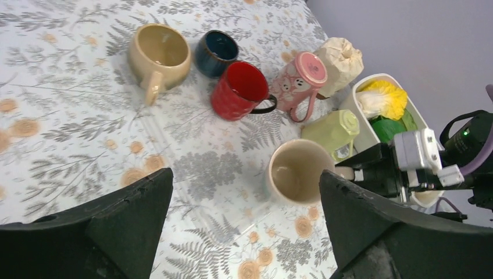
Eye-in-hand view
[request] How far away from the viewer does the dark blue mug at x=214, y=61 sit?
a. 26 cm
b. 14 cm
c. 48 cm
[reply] c
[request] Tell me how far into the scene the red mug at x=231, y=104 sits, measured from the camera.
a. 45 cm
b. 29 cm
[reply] a
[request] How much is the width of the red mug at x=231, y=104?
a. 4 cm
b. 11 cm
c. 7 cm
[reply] b
